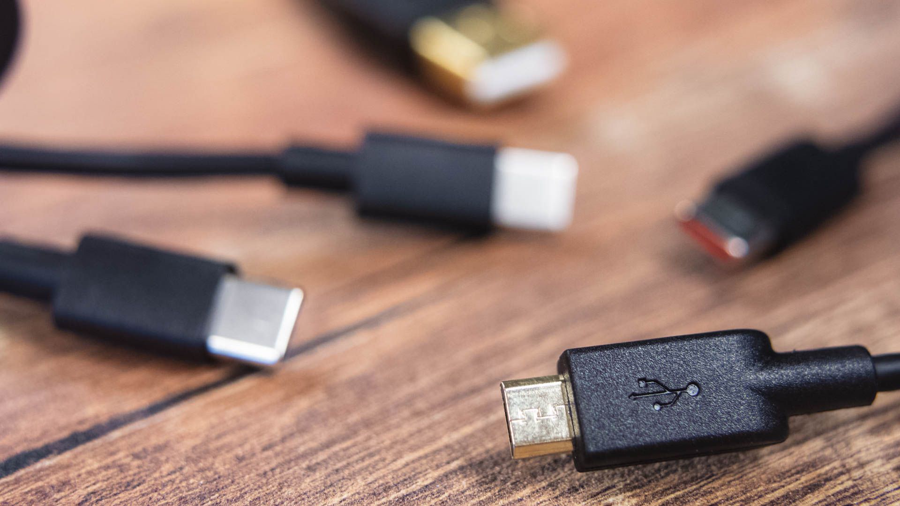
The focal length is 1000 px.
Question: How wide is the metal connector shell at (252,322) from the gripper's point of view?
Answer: 1 centimeter

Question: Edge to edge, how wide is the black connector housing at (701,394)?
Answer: 1 centimeter

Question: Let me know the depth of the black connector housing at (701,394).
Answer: 8 centimeters

